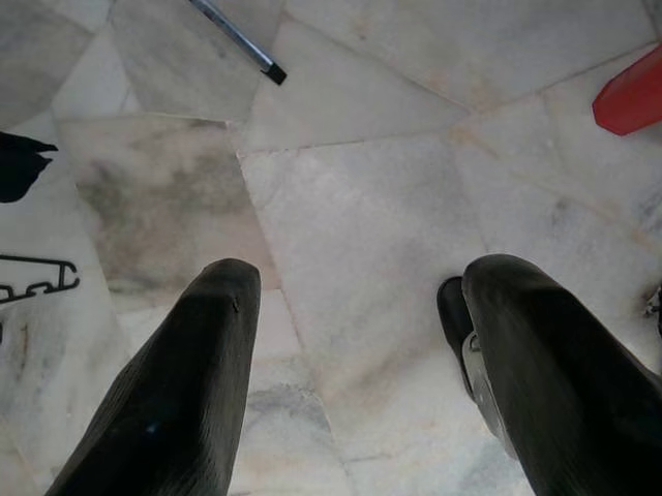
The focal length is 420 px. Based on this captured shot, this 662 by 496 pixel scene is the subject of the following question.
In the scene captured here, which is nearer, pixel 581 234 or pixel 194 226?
pixel 581 234

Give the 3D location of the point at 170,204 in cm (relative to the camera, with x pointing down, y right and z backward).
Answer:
(-7.3, -27.9, -70.7)

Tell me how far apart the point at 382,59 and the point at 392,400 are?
52.4 cm

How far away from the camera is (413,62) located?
2.092 feet

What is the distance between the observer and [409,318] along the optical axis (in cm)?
64.1

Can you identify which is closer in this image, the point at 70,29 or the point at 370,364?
the point at 370,364

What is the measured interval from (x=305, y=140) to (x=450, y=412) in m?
0.473

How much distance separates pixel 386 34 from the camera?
64.4cm

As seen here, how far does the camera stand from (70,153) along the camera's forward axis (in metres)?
0.749

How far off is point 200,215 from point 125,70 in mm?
291

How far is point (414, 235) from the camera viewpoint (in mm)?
639

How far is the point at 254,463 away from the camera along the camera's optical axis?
687 mm

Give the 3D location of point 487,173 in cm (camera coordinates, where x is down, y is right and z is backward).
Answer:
(-10.9, 22.3, -62.2)

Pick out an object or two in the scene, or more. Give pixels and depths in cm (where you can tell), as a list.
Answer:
- thin black hanger [36, 279]
- marble floor [372, 196]: 64.9 cm

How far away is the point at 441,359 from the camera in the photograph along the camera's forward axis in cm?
63.3

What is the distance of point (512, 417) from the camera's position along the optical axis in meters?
0.077

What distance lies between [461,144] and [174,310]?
61.5cm
